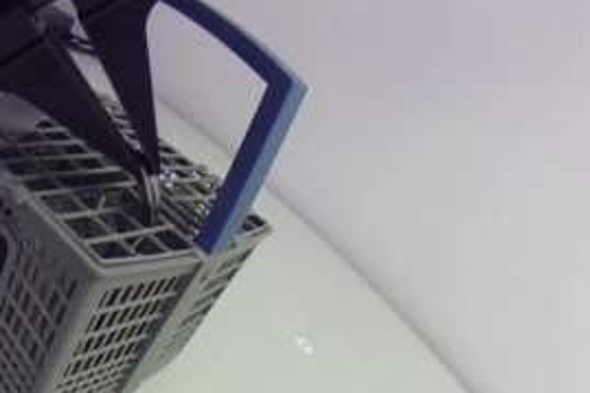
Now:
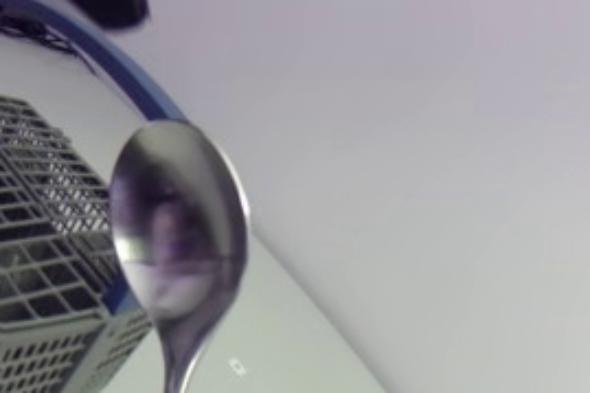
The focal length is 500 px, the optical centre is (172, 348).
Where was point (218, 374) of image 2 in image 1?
[286, 352]
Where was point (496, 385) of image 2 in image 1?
[555, 349]
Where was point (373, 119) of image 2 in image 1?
[408, 93]
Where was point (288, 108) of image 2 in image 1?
[322, 90]
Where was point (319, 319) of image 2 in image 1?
[374, 297]
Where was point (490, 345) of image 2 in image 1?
[545, 310]
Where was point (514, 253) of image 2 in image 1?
[560, 214]
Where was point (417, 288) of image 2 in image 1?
[469, 258]
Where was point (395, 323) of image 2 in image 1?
[450, 296]
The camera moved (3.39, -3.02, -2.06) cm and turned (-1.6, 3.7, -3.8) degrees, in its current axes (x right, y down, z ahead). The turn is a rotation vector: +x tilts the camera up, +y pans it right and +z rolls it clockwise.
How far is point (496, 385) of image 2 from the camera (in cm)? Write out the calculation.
Same point in image 1: (555, 349)
Lens distortion: too large to triangulate
Estimated depth: about 56.6 cm
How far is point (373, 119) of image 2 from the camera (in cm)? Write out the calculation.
Same point in image 1: (408, 93)
Lens distortion: too large to triangulate
Estimated depth: about 59.9 cm
